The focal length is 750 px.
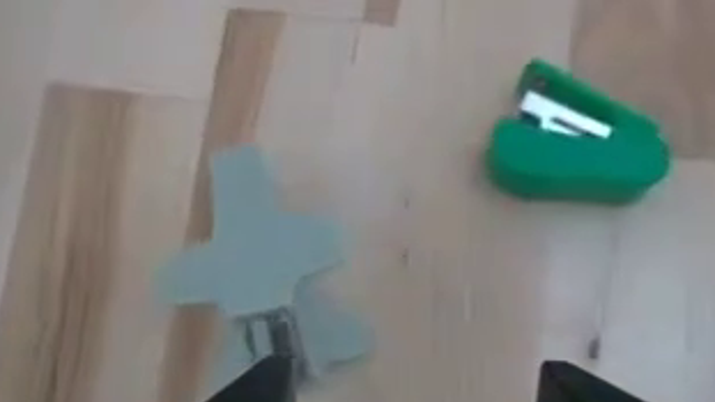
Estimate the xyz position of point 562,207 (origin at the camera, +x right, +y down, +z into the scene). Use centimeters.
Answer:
(4.9, 0.2, 18.0)

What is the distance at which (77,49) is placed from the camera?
0.20 m

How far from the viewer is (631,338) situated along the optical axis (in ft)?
0.57

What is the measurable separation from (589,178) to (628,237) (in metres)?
0.02

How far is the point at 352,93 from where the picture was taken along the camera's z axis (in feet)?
0.62

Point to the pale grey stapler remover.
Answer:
[263,274]

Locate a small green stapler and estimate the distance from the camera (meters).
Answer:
[575,150], 0.168 meters

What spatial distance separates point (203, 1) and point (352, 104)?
4.8cm

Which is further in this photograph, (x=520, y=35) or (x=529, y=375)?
(x=520, y=35)

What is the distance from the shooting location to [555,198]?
0.18 meters

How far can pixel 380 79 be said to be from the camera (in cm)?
19.0

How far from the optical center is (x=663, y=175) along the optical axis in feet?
0.55

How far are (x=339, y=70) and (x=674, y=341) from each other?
103 millimetres

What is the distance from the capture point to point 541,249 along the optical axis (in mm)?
178

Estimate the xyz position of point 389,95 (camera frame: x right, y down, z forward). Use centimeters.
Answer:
(0.8, -2.6, 18.9)

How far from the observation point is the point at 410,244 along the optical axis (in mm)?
180

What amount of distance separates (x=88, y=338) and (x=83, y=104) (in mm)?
59

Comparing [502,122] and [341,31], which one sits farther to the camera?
[341,31]
